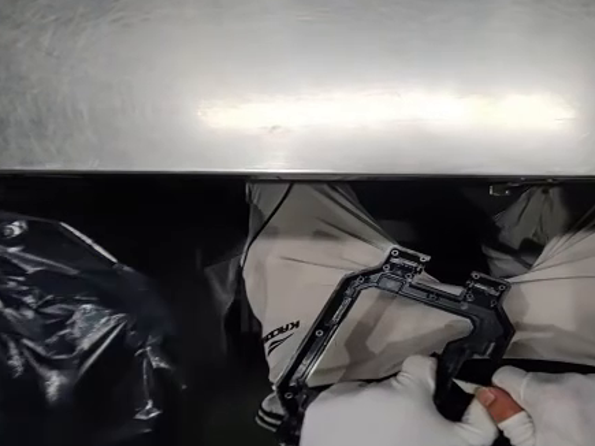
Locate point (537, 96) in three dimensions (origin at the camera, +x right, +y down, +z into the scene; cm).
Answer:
(12.6, -9.3, 21.7)

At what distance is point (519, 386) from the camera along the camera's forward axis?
0.890 ft

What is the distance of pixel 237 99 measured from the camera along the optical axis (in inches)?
10.42

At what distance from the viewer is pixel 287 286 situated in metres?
0.472

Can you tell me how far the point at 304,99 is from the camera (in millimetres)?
254

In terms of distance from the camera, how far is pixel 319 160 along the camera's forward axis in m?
0.255

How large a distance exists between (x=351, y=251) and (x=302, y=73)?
269 millimetres

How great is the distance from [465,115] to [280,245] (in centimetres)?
30.4

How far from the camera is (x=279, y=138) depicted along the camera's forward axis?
259 mm

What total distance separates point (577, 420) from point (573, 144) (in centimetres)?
21.7

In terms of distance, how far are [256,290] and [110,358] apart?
13.0cm

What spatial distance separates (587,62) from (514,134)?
0.223 feet

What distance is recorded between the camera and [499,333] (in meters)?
0.308

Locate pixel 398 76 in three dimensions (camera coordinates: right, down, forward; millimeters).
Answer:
(52, -106, 238)

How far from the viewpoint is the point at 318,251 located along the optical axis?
1.572ft

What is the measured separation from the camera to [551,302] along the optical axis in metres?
0.355

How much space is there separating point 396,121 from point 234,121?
8.6 centimetres

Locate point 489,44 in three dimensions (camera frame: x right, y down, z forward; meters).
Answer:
(0.100, -0.130, 0.223)
